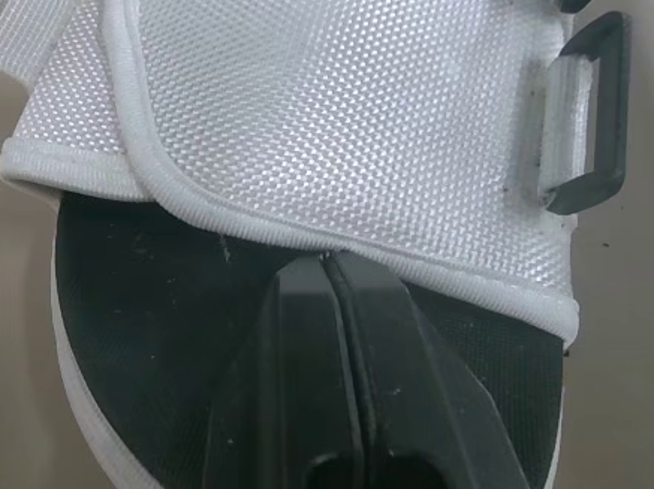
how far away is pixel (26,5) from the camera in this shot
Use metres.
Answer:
0.101 meters.
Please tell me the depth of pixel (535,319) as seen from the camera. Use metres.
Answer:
0.109 meters.
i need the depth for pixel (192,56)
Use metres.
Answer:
0.106 meters.
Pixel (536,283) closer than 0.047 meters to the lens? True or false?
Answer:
False.
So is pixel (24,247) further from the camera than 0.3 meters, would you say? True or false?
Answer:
False.
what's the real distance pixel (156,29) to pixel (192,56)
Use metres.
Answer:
0.009 meters.
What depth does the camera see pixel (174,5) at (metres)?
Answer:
0.109 meters.
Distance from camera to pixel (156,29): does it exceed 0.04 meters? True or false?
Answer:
True.
